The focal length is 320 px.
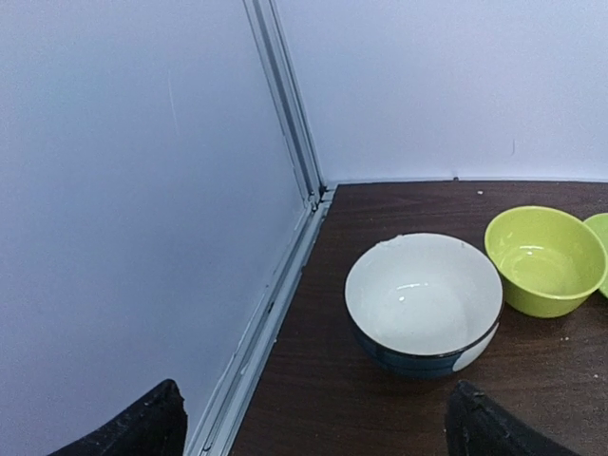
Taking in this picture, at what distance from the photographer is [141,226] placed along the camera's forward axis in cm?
21.5

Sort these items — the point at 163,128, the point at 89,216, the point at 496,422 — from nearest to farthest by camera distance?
the point at 496,422 < the point at 89,216 < the point at 163,128

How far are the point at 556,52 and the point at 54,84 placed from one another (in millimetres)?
514

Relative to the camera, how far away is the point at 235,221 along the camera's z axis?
1.101 ft

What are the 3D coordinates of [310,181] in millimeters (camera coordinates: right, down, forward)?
(-3, -88, 500)

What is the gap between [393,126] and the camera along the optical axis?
42.7 centimetres

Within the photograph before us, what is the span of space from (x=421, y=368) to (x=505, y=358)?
0.091 m

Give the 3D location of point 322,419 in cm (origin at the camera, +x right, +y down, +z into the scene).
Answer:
(0.8, 13.4, 21.0)

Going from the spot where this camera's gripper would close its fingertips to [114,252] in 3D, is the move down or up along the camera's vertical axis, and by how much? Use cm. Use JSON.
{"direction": "up", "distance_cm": 4.3}

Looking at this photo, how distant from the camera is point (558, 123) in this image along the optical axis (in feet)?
1.100

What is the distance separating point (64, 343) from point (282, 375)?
0.169m

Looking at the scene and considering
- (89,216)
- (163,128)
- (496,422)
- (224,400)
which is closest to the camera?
(496,422)

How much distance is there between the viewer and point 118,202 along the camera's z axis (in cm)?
19.5

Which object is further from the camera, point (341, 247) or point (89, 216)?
point (341, 247)

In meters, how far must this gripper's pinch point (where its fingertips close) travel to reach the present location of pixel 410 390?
0.150

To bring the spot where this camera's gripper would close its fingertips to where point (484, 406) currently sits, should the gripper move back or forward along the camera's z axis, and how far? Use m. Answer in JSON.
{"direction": "back", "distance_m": 0.022}

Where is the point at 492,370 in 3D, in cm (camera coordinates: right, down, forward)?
(13.7, 10.1, 20.3)

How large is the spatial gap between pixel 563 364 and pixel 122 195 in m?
0.355

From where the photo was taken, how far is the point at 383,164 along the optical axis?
1.544 feet

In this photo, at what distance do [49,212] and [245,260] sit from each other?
22.6 cm

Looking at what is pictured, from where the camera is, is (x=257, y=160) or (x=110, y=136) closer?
(x=110, y=136)

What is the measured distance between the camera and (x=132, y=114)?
0.202 m

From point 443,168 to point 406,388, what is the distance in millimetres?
338

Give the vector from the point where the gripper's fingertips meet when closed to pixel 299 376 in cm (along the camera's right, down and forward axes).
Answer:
(-1.1, 6.0, 15.0)

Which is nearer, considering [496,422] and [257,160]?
[496,422]

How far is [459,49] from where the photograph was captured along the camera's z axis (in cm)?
32.9

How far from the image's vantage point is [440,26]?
31.8cm
